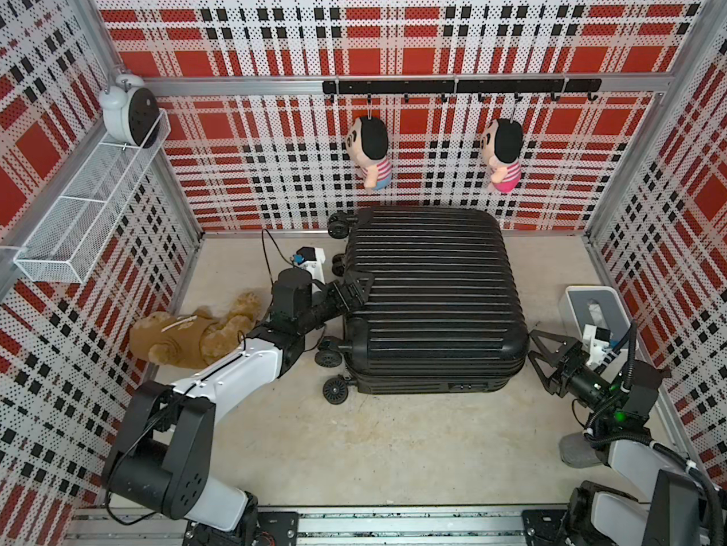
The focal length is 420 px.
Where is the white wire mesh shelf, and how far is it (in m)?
(69, 241), 0.704 m
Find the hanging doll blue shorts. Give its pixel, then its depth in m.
(367, 137), 0.938 m
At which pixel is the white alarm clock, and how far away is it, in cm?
(132, 113), 78.9 cm
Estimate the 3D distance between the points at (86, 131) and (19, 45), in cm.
17.3
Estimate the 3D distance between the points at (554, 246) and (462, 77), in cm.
57.4
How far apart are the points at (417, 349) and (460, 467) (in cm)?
27.7
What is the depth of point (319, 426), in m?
0.883
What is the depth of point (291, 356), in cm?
67.2
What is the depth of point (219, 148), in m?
1.058
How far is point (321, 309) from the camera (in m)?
0.760
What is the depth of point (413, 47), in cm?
87.6
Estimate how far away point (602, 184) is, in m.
1.157
